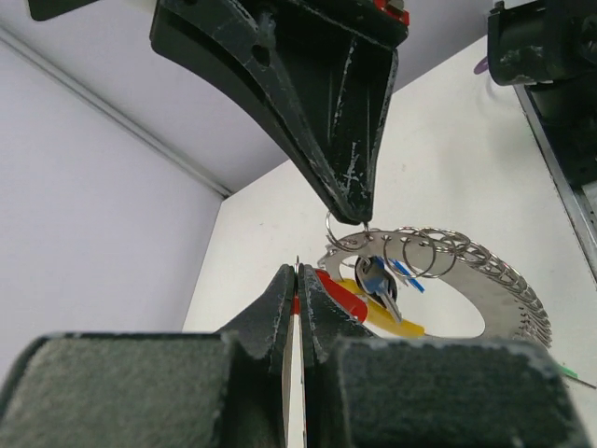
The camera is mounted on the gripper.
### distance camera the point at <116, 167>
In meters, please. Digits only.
0.824

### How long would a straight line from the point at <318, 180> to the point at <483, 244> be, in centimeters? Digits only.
30.7

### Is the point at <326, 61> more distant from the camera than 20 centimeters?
no

